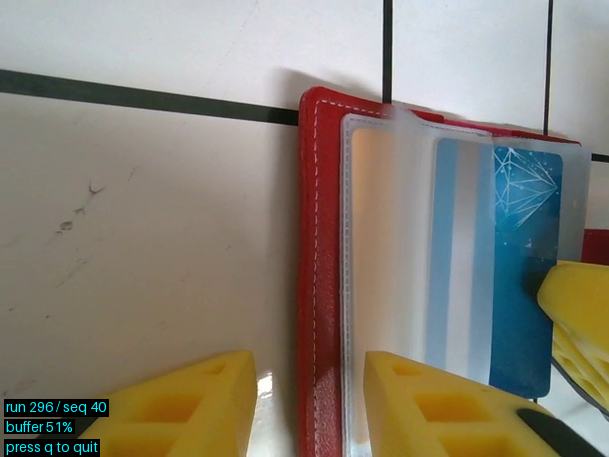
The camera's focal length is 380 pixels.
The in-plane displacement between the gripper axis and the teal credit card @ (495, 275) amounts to 6.3 centimetres right and 0.3 centimetres up.
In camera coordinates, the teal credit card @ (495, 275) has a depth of 12.6 centimetres.
